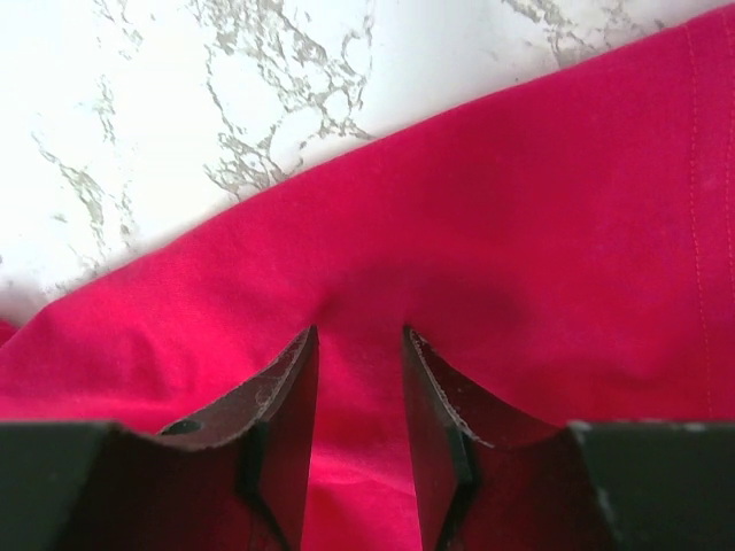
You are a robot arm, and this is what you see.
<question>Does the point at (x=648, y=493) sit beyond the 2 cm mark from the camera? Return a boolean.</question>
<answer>True</answer>
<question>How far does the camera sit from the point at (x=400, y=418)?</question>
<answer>15 cm</answer>
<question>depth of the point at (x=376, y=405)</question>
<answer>16 cm</answer>
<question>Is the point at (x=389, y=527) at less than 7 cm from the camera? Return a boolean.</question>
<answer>False</answer>
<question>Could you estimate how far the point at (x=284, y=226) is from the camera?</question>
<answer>15 cm</answer>
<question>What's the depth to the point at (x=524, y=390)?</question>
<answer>14 cm</answer>
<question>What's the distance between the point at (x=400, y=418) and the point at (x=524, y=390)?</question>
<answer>4 cm</answer>
